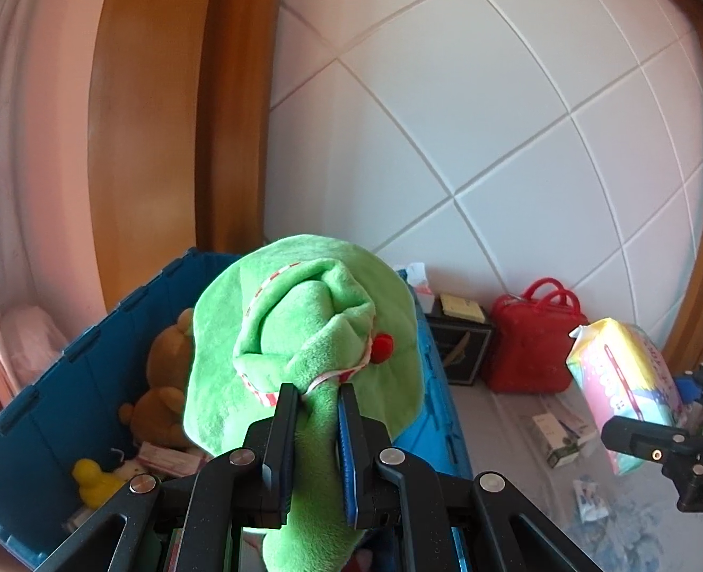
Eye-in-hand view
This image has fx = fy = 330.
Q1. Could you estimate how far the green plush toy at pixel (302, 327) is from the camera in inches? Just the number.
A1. 5.3

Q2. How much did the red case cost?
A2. I can't tell the red case's price from the photo.

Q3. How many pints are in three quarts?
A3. Six pints

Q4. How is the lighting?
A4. Soft and uneven, dimmer at the left

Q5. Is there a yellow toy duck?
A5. Yes, there is a yellow toy duck at the lower left.

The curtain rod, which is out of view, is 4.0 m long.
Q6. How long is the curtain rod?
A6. The curtain rod is 4.0 m long.

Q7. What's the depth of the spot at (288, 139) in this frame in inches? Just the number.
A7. 26.7

